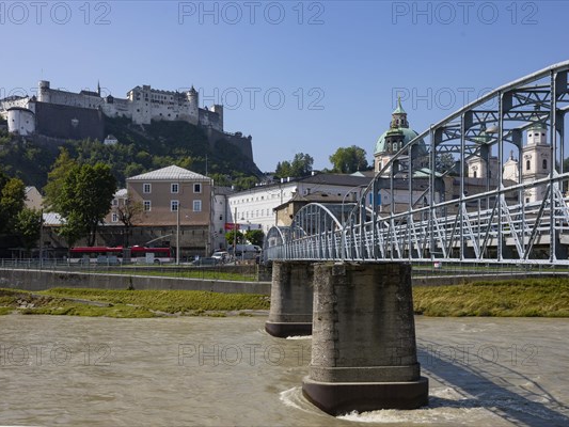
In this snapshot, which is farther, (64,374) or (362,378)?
(64,374)

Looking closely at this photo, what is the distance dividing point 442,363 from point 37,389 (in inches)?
516

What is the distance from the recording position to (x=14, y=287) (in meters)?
63.1

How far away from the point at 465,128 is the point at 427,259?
3099 millimetres

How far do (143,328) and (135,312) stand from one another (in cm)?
793

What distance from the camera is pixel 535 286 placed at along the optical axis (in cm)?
4991

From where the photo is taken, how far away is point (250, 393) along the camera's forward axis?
69.2 ft

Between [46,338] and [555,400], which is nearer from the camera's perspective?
[555,400]

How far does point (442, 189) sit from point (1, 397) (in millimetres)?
13149

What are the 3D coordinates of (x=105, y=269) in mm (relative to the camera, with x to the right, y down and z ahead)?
(-15193, 4749, 63593)

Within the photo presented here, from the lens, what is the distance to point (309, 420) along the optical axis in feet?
60.0

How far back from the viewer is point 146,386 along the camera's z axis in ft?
71.9

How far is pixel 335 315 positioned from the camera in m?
20.1

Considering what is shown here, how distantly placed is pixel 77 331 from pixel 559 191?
2920 centimetres

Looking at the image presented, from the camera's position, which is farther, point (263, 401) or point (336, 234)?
point (336, 234)

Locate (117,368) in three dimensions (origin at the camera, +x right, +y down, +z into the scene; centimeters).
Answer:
(-555, 518, 2504)

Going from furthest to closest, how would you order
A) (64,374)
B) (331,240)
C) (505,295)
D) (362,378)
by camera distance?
(505,295)
(331,240)
(64,374)
(362,378)

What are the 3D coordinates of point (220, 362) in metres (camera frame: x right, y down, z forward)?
(-2.25, 5.23, 26.39)

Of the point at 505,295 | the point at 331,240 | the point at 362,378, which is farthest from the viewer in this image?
the point at 505,295

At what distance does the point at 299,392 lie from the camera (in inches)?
833

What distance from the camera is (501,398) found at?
65.3ft

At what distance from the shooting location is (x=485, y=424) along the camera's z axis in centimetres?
1748

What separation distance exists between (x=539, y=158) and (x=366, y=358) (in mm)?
18184
